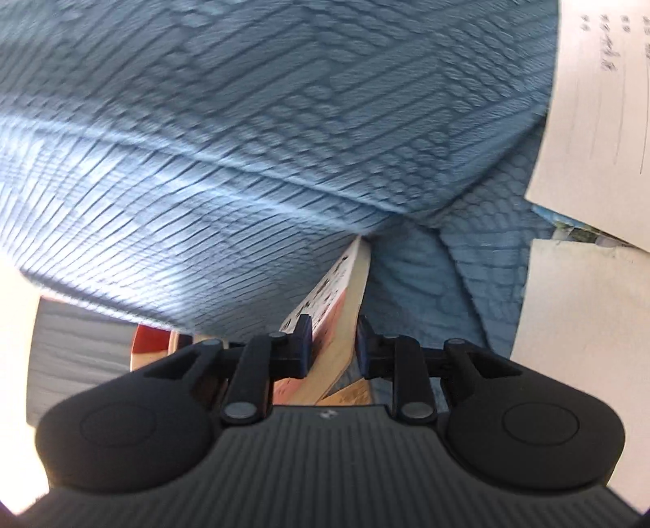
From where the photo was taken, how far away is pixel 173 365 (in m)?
0.072

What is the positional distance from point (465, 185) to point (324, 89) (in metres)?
0.111

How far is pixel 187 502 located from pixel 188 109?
6.80 inches

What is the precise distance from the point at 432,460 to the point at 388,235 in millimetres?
203

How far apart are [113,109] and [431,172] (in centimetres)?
20.7

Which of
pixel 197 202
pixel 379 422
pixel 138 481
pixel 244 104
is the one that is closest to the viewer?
pixel 138 481

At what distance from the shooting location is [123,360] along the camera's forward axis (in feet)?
7.972

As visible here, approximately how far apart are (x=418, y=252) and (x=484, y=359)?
0.138 m

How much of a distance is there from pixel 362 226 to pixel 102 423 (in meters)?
0.218

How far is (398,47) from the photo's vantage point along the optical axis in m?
0.128

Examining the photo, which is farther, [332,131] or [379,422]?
[332,131]

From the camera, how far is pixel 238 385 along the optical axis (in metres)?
0.066

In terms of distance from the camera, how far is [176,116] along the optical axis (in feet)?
0.461

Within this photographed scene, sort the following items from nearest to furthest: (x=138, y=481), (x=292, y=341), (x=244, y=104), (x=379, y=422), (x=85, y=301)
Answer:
(x=138, y=481)
(x=379, y=422)
(x=292, y=341)
(x=244, y=104)
(x=85, y=301)

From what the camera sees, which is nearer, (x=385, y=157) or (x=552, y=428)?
(x=552, y=428)

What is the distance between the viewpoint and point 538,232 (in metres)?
0.129

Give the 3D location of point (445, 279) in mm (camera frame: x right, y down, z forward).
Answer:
(75, 11, 184)

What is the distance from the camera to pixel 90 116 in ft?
0.406

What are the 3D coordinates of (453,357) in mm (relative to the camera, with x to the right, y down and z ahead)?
(36, 28, 79)

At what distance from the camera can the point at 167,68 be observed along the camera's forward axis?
11.8 cm

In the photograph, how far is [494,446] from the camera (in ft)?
0.144

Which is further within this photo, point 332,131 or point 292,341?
point 332,131

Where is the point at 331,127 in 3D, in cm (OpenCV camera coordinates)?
(0.2, -7.7, 16.1)
